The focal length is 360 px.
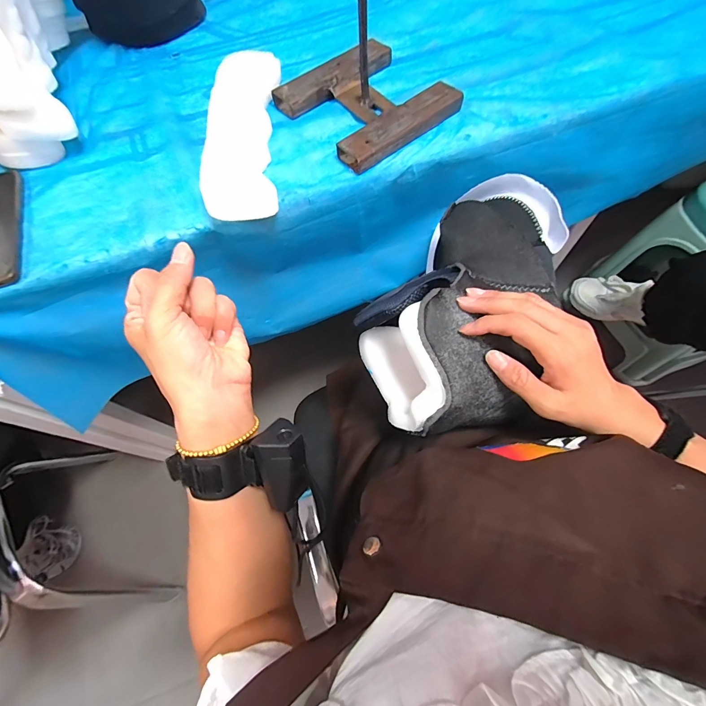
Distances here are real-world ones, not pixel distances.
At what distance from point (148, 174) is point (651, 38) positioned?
0.66m

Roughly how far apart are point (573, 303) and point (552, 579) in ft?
3.31

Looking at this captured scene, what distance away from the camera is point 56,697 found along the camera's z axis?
0.82 m

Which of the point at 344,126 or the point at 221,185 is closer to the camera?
the point at 221,185

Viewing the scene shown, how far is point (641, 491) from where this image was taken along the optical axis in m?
0.21

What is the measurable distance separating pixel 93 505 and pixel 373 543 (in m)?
1.06

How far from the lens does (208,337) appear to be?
27.6 cm

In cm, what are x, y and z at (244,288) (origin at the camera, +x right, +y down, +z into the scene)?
(-14.1, -8.4, 46.0)

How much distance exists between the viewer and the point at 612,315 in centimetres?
93.5

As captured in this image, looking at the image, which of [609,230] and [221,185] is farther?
[609,230]

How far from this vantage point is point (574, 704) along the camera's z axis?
14.8 cm

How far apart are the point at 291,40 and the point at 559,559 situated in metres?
0.68

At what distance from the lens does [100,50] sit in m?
0.51

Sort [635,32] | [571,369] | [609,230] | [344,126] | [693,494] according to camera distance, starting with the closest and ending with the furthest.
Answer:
[693,494], [571,369], [344,126], [635,32], [609,230]

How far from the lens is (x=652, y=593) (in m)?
0.17

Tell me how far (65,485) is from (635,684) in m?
1.21

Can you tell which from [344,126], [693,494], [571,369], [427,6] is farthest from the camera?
[427,6]

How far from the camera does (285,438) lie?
0.843ft

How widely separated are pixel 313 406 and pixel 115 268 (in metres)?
0.36

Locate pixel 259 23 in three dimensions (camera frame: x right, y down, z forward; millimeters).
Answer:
(-140, -491, 530)

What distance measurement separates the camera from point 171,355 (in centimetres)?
24.0

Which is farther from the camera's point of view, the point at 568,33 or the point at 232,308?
the point at 568,33

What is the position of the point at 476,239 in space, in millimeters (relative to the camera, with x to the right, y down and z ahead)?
(134, -124, 387)
